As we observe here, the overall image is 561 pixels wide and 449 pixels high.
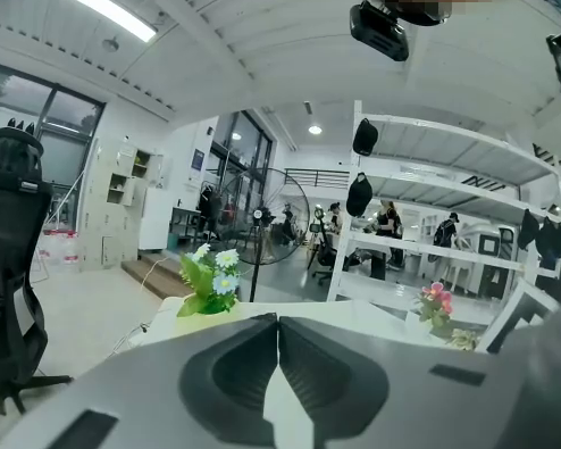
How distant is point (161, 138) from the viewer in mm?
2662

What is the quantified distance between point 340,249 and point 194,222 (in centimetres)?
351.8

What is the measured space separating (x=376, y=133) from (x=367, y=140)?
7.7 centimetres

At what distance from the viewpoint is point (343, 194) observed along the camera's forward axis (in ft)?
21.109

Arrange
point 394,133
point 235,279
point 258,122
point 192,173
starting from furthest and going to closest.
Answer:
point 258,122 → point 192,173 → point 394,133 → point 235,279

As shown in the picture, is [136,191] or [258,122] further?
[258,122]

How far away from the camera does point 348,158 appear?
6368 mm

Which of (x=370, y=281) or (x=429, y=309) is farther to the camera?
(x=370, y=281)

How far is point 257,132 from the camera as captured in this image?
19.812 feet

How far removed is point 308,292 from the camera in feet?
6.215

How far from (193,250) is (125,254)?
3.993 feet

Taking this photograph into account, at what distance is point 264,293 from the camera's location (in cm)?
174.7

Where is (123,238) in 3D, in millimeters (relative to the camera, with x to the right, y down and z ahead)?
(-2366, 171, 2023)

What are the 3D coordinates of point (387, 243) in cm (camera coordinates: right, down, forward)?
(64.4, 10.9, 92.9)

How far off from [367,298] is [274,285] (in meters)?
1.217

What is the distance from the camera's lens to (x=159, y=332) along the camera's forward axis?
0.236 m

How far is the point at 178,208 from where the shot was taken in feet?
9.702

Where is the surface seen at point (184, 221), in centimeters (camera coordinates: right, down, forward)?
(-204.7, -9.2, 337.2)

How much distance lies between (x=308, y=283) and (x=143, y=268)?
2.365m

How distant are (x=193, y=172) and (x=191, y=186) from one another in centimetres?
33.5

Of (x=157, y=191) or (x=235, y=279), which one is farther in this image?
(x=157, y=191)

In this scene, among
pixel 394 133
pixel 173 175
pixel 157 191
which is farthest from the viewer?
pixel 173 175

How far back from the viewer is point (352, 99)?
5.428 feet
